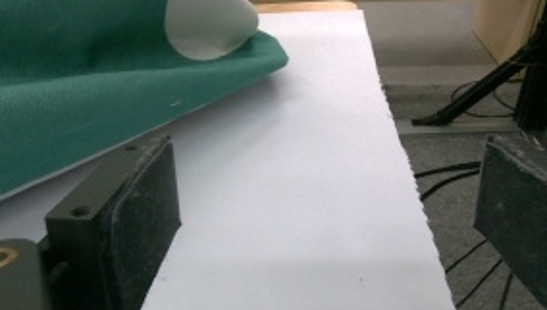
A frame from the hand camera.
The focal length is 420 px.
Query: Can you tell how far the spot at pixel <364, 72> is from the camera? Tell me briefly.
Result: It's 30.3 cm away.
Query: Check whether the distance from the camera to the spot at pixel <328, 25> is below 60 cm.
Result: yes
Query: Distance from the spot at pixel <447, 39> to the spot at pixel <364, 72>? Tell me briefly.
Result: About 195.1 cm, straight-line.
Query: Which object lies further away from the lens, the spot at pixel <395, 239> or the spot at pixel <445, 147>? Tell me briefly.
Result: Farther: the spot at pixel <445, 147>
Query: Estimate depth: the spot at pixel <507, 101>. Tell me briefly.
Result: 148.3 cm.
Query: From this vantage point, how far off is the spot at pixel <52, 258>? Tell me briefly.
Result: Maybe 7.3 cm.
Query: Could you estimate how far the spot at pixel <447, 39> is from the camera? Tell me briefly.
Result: I'd say 200.7 cm.
